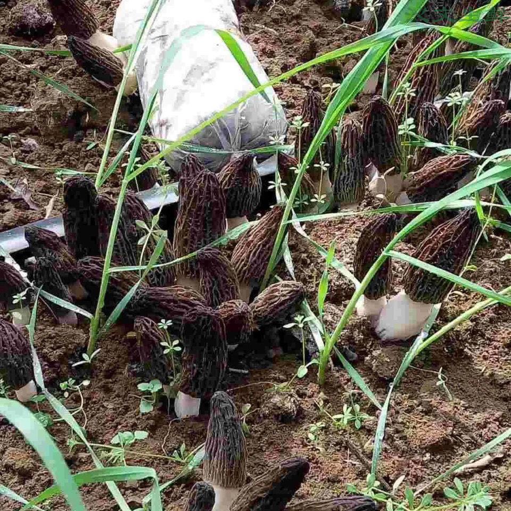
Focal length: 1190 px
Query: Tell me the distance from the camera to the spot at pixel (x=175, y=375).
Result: About 73.5 cm
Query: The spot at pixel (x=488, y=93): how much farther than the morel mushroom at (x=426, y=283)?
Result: About 15.6 cm
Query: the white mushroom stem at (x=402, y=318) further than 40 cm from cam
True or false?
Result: True
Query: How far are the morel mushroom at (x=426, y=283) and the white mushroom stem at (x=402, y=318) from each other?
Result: About 3.7 cm
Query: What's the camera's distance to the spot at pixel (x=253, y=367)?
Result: About 77.6 cm
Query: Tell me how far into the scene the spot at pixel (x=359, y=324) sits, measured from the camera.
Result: About 79.0 cm
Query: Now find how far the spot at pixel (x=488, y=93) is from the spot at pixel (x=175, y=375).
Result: About 34.8 cm
